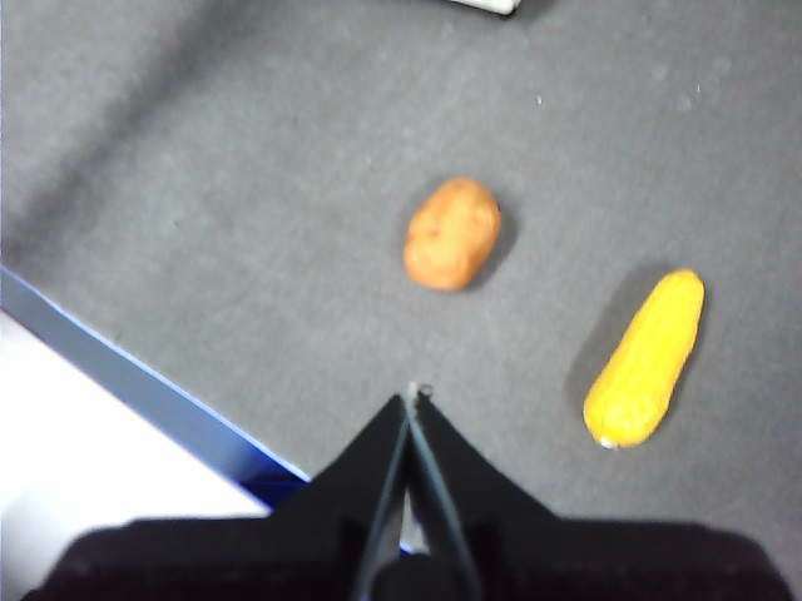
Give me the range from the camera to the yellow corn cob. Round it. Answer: 35 centimeters.
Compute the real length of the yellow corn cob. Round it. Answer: 13 centimeters.
